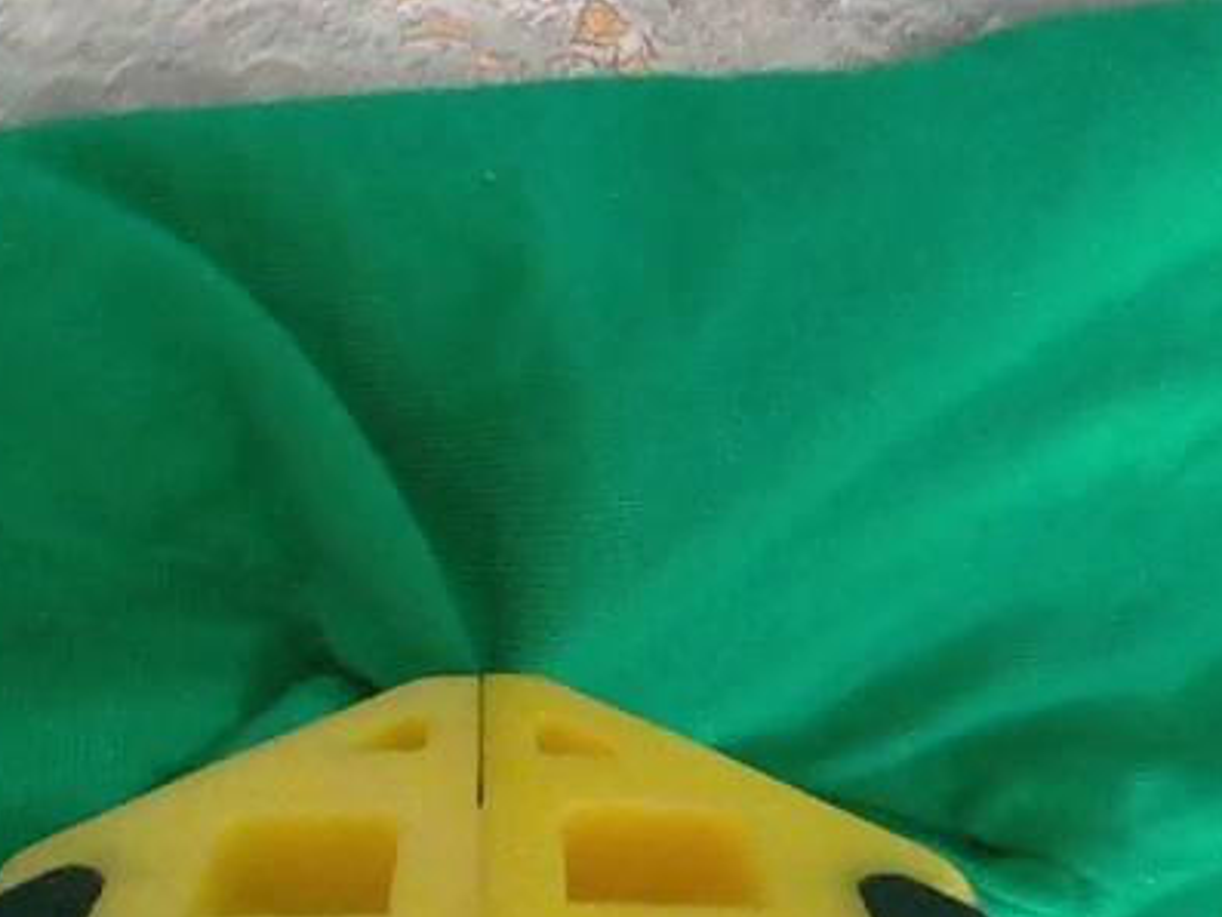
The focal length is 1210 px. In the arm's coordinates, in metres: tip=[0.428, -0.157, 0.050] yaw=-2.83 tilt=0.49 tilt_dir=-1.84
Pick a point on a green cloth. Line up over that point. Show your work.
Green cloth: at (940, 355)
Spot straight below the gripper: (433, 684)
Error right in the picture ≈ 0.055 m
Error up in the picture ≈ 0.027 m
Picture right, in the arm's axes = (cos(yaw), sin(yaw)) = (cos(-2.83), sin(-2.83)) = (-0.952, -0.307)
Picture up, in the arm's axes = (-sin(yaw), cos(yaw)) = (0.307, -0.952)
Move = error right * picture right + error up * picture up = 0.055 * (-0.952, -0.307) + 0.027 * (0.307, -0.952) = (-0.044, -0.043) m
Goal = tip + move = (0.428, -0.157) + (-0.044, -0.043) = (0.384, -0.200) m
Length of the move = sqrt((-0.044)^2 + (-0.043)^2) = 0.062 m
Lined up before moving (within 0.02 m)? 0.062 >= 0.02, so no
